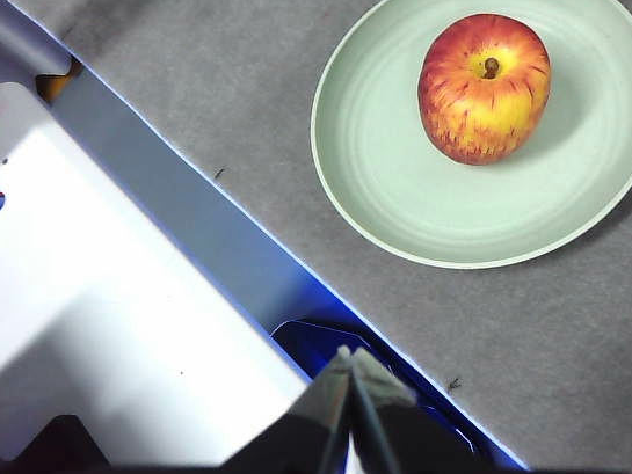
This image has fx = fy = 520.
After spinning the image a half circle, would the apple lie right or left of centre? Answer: left
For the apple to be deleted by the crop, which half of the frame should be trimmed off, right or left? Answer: right
